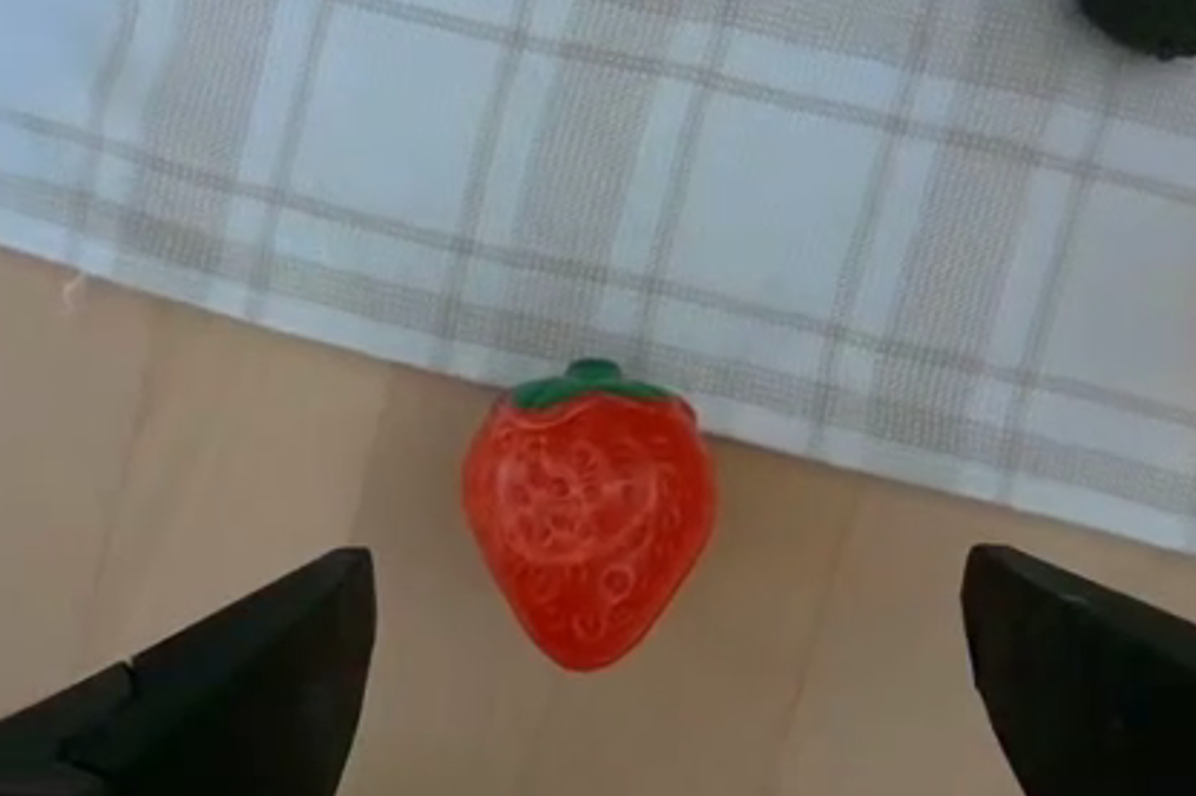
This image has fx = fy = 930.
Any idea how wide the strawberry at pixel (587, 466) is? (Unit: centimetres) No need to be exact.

4 centimetres

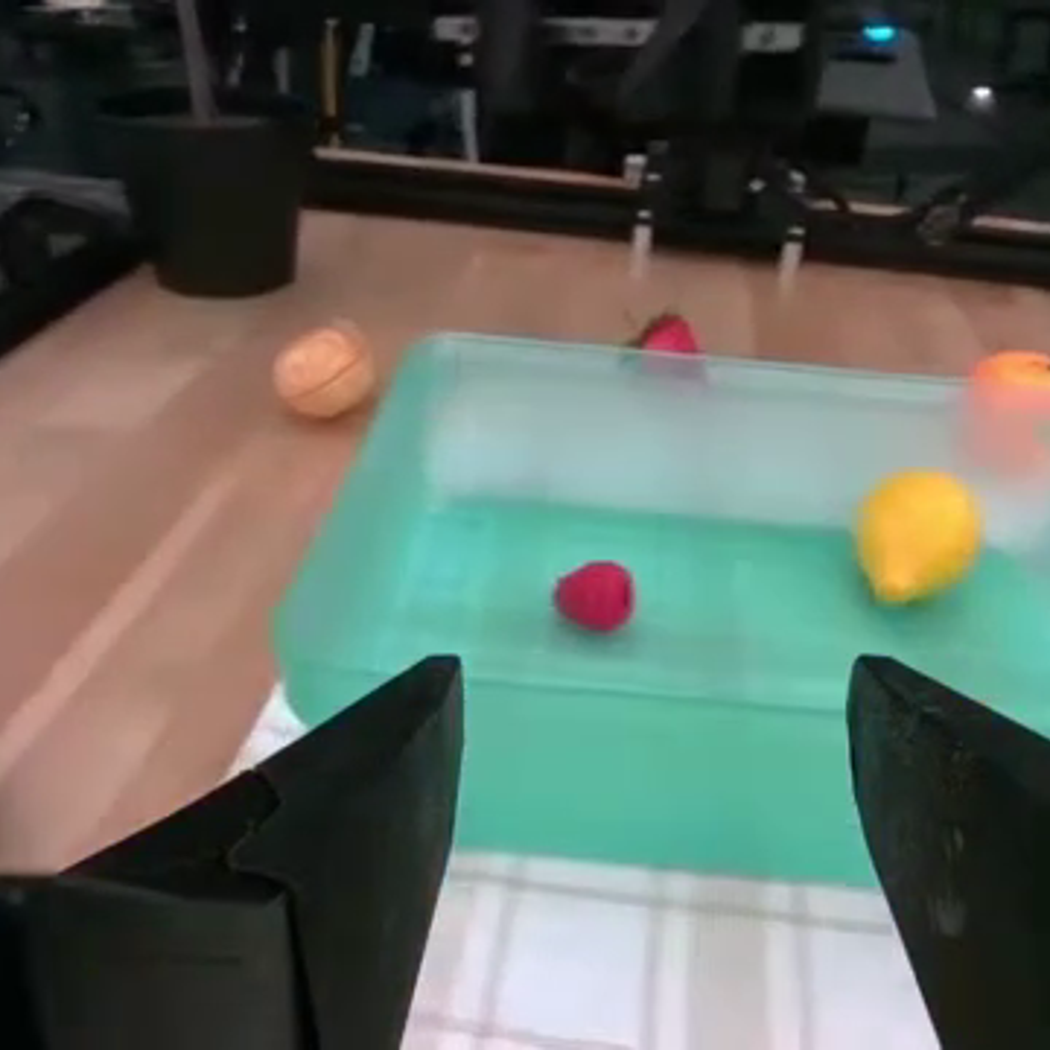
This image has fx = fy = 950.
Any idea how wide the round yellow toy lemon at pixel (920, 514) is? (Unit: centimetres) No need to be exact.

4 centimetres

